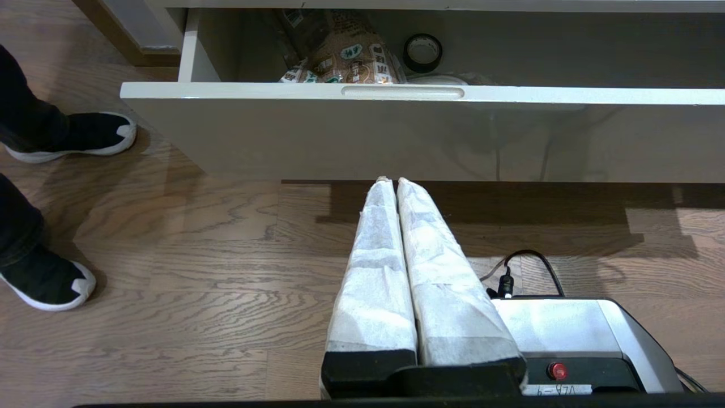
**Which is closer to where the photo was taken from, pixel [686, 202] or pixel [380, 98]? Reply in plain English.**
Pixel [380, 98].

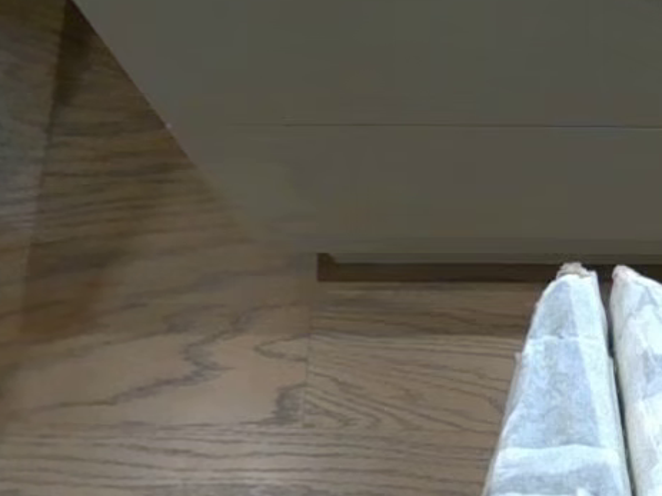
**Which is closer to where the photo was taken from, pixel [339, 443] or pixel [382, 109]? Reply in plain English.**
Pixel [382, 109].

